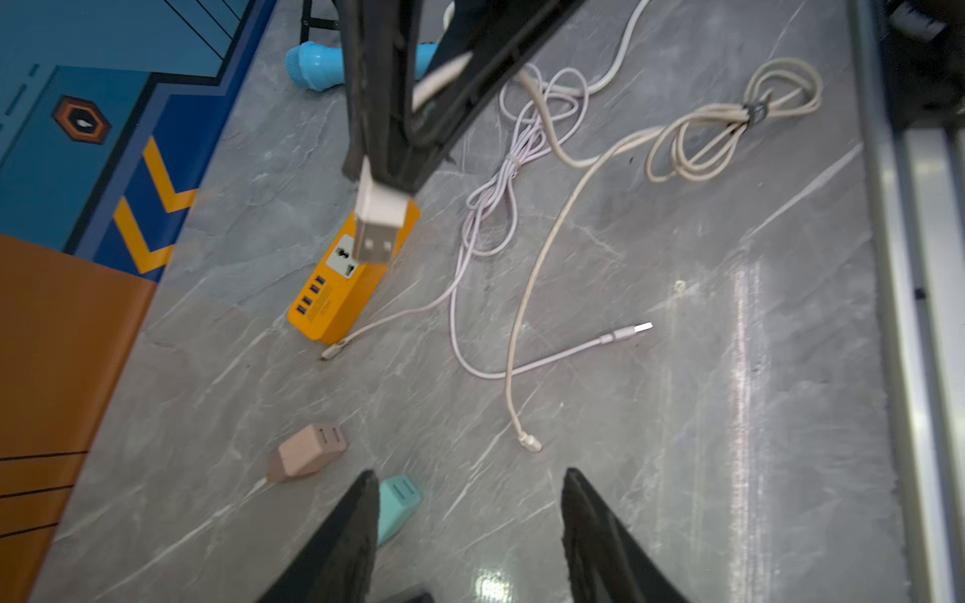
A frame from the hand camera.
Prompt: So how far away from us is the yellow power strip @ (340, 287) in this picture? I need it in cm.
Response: It's about 31.7 centimeters away.

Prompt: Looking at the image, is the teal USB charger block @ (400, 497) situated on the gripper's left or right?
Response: Easy: left.

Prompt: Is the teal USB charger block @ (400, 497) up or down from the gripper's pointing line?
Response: For pointing at the teal USB charger block @ (400, 497), the required vertical shift in the gripper's frame is down.

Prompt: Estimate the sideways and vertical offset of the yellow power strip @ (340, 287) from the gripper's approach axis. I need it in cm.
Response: The sideways and vertical offset from the gripper's axis to the yellow power strip @ (340, 287) is 12.4 centimeters to the left and 4.9 centimeters down.

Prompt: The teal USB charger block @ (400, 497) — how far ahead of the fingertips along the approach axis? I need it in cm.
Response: Still 9.6 centimeters.

